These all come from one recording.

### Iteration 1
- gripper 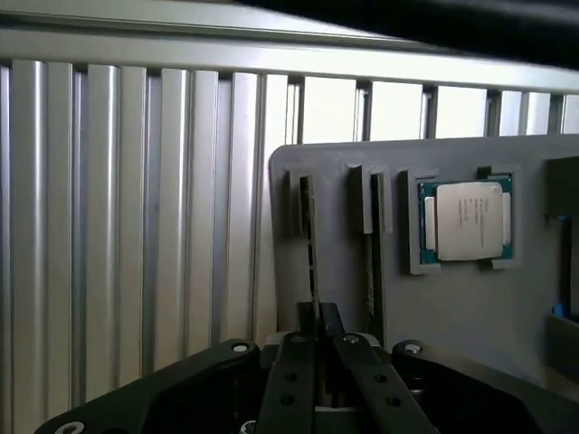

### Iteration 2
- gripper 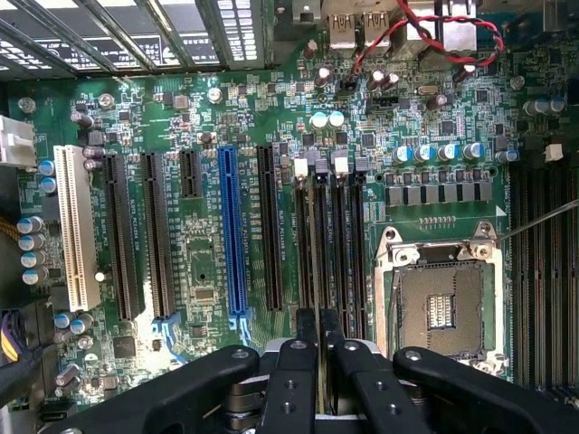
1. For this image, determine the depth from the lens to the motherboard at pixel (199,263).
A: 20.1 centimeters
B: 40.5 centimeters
A
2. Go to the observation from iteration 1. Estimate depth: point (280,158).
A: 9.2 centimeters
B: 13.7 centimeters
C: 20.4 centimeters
C
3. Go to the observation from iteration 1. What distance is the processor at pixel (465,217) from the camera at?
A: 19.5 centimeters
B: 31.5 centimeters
A
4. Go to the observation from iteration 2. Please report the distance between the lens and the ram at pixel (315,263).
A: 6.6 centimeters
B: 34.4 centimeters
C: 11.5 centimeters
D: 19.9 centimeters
D
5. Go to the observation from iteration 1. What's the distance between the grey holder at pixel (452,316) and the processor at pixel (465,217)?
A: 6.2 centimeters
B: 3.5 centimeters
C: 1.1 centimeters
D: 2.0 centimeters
A
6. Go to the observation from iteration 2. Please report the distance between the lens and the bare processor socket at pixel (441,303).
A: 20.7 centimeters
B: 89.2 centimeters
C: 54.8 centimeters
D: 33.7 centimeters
A
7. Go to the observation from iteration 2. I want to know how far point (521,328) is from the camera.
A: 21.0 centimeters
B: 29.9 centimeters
A
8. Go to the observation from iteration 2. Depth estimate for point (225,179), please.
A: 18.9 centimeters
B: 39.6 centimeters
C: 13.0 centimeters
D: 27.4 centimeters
A
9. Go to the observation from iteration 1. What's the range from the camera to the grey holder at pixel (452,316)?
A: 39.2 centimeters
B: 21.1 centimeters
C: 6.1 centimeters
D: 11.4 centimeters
B
